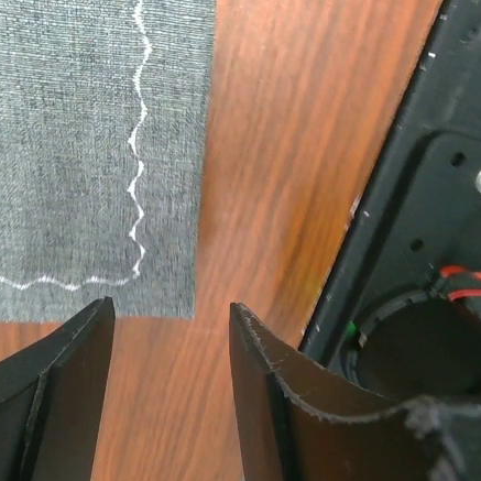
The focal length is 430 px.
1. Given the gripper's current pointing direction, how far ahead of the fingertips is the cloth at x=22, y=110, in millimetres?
67 millimetres
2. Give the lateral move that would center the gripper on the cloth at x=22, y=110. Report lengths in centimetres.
5.8 centimetres left
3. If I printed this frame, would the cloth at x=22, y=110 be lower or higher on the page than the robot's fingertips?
higher
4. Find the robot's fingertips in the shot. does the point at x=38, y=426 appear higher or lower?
lower
